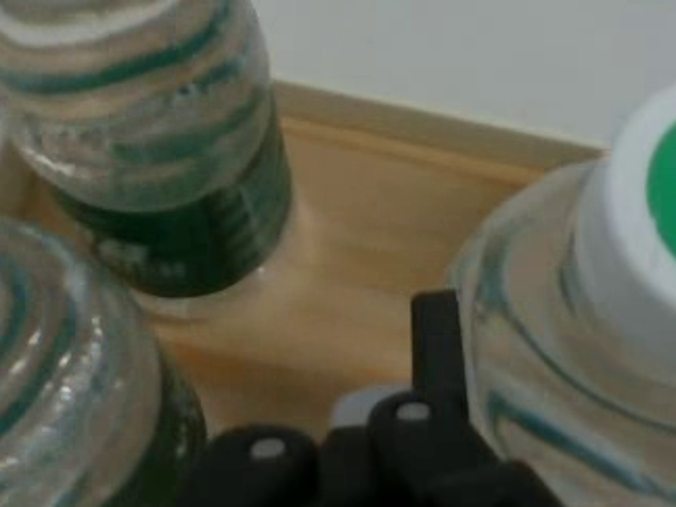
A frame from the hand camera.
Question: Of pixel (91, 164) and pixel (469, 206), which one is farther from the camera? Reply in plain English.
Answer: Comparing pixel (91, 164) and pixel (469, 206), the more distant object is pixel (469, 206).

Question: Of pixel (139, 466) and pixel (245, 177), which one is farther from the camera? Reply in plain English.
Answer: Comparing pixel (139, 466) and pixel (245, 177), the more distant object is pixel (245, 177).

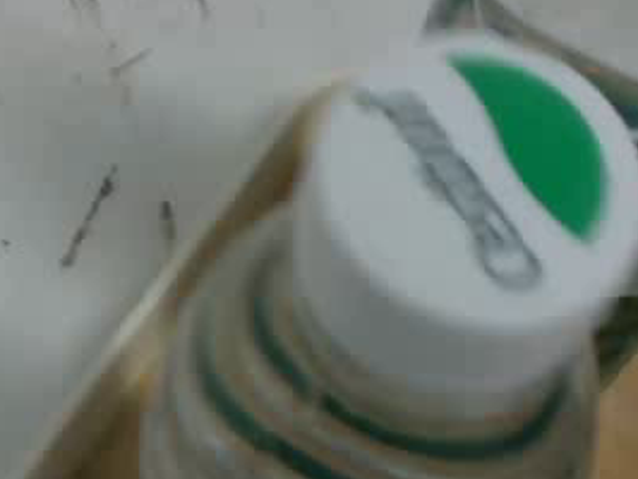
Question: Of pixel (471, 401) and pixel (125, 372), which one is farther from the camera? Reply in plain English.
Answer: Comparing pixel (471, 401) and pixel (125, 372), the more distant object is pixel (125, 372).

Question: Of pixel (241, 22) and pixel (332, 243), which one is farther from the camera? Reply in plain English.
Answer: Comparing pixel (241, 22) and pixel (332, 243), the more distant object is pixel (241, 22).

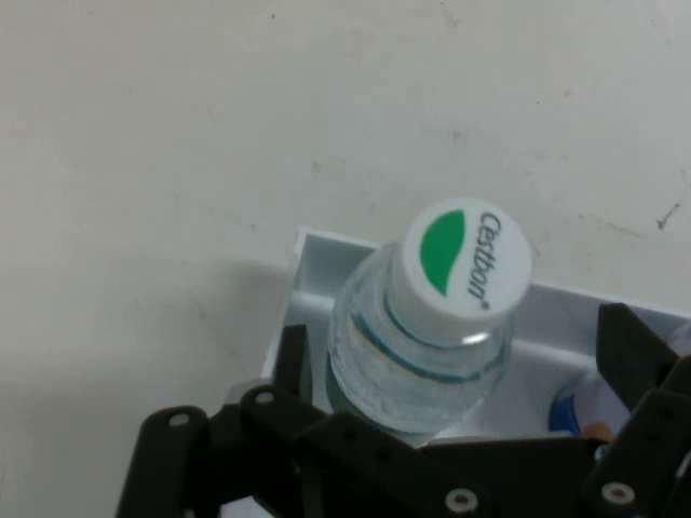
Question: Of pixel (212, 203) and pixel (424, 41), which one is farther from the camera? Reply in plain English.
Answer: Comparing pixel (212, 203) and pixel (424, 41), the more distant object is pixel (424, 41).

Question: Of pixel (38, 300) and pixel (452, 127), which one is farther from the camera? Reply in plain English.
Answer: Comparing pixel (38, 300) and pixel (452, 127), the more distant object is pixel (452, 127).

